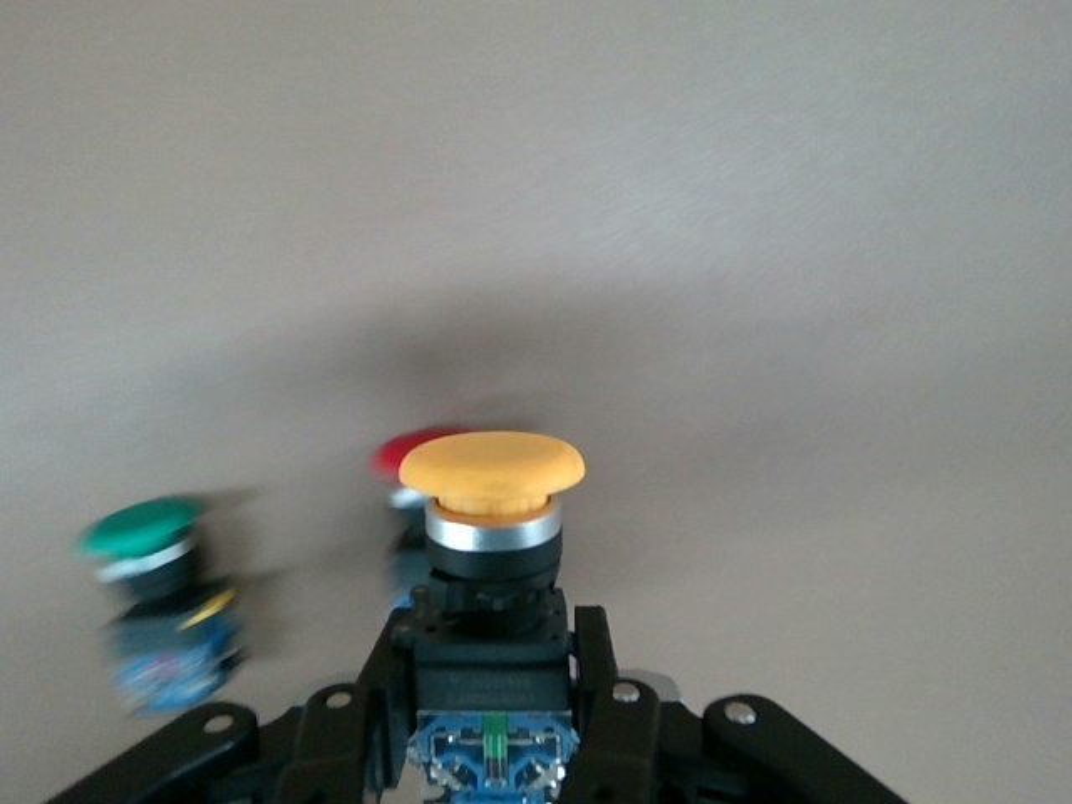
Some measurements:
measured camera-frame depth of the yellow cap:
5.4 inches.
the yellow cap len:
1.5 inches.
